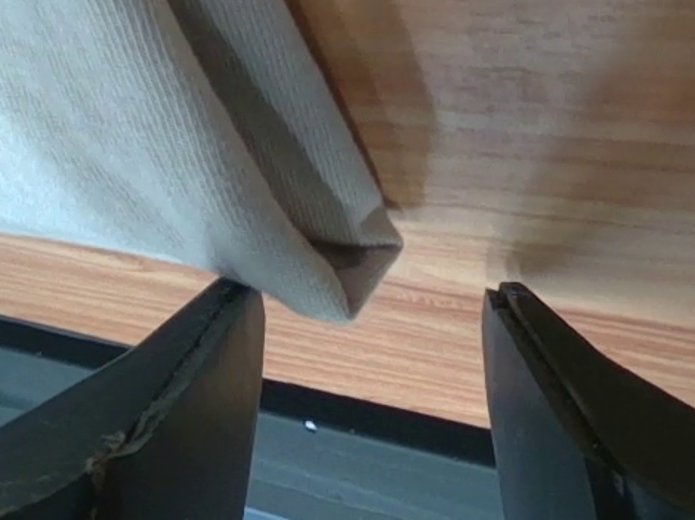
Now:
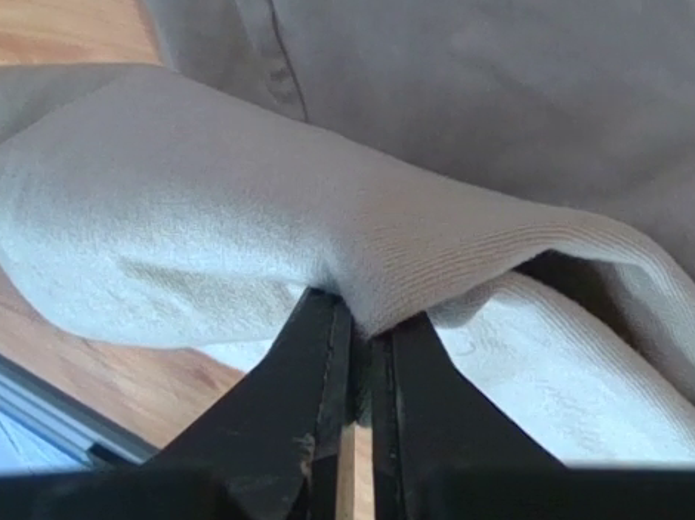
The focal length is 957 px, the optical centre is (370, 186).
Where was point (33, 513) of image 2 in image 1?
on the gripper
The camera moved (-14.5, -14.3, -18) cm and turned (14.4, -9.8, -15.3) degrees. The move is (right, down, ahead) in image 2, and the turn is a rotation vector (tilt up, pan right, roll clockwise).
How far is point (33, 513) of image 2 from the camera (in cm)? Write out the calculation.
Same point in image 1: it moves with the camera, so can't triangulate
Estimated depth ≈ 3.3 cm
